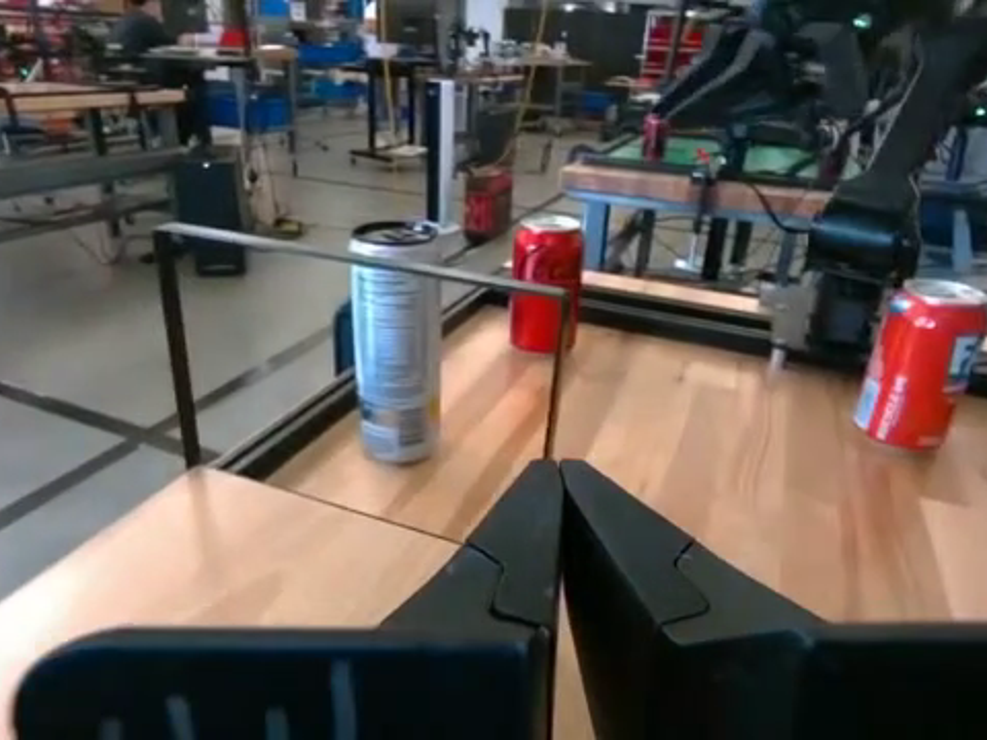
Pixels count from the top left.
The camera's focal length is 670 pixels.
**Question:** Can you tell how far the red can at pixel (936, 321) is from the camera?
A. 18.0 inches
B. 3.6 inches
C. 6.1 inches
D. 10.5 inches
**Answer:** A

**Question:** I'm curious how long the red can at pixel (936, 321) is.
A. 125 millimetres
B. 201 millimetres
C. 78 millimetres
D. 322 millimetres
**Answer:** A

